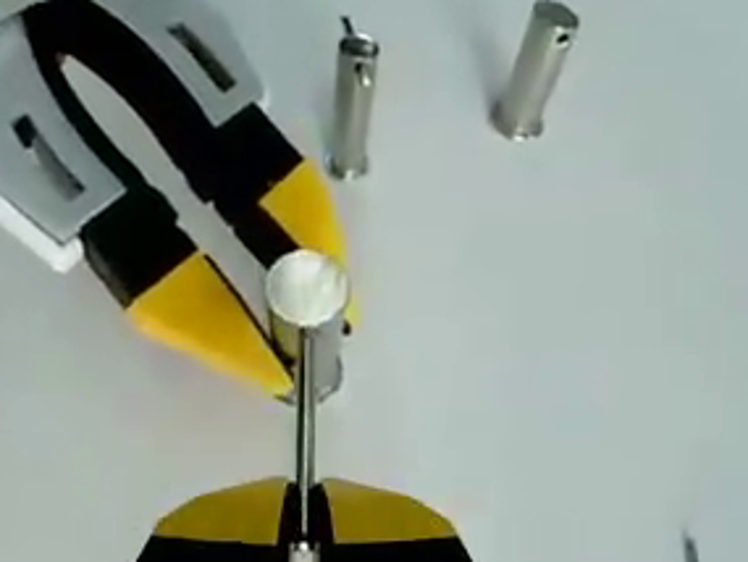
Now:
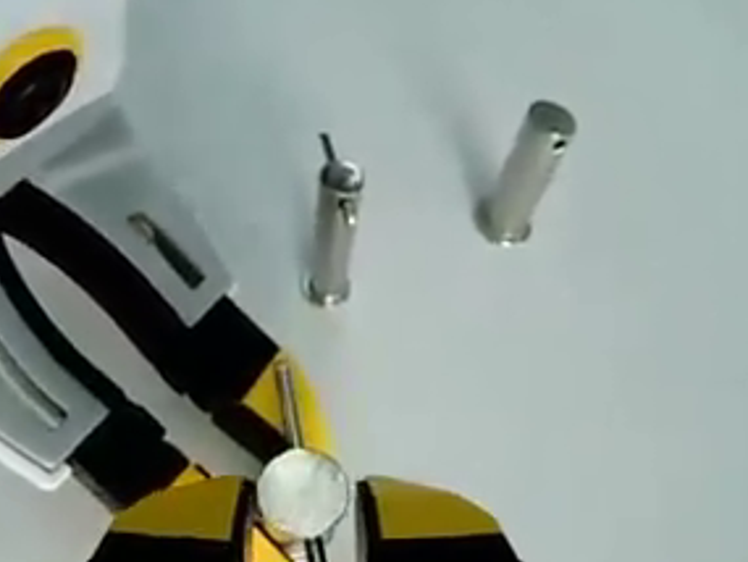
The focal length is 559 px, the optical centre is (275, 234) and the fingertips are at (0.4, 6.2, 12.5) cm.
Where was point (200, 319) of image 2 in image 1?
[227, 120]
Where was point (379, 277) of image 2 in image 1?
[395, 154]
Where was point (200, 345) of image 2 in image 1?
[225, 151]
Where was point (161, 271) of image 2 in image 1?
[194, 75]
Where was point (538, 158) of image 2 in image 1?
[544, 53]
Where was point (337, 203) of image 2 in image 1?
[354, 68]
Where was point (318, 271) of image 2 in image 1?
[338, 148]
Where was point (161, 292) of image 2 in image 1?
[192, 93]
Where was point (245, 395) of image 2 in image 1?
[262, 197]
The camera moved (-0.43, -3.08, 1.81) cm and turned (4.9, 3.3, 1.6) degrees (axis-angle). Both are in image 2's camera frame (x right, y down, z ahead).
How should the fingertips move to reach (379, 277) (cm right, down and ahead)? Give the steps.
Match in image 1: (395, 154)
Lens distortion: small
With the camera's turn undone = (395, 154) rotated by (-4.9, -3.3, -1.6) degrees = (359, 200)
Parallax in y = 200 − 277 = -77 px
Pixels from centre = 200 − 234 = -34 px
Depth = (focal length × move down − pixels from centre × move ahead) / parallax = (559 × (-3.08) − (-34) × 1.81) / (-77) = (-1721.72 − (-61.54)) / (-77) = -1660.18 / (-77) = 21.6 cm
Right of the camera = (x − centre x) × depth / focal length = (379 − 275) × 21.6 / 559 = 4.0 cm
Down from the camera = (y − centre y) × depth / focal length = (277 − 234) × 21.6 / 559 = 1.7 cm
From the fingertips = (right, down, depth) − fingertips = (4.0, 1.7, 21.6) − (0.4, 6.2, 12.5) = (3.6, -4.5, 9.1) cm
Would closing now pinch that exact spot? no
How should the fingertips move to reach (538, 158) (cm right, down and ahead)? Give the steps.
Match in image 1: (544, 53)
Lens distortion: too large to triangulate
Estimated depth ≈ 18.7 cm
Right of the camera ≈ 9.6 cm
Down from the camera ≈ -2.8 cm
From the fingertips = (right, down, depth) − fingertips = (9.6, -2.8, 18.7) − (0.4, 6.2, 12.5) = (9.2, -9.0, 6.2) cm
Would closing now pinch that exact spot? no
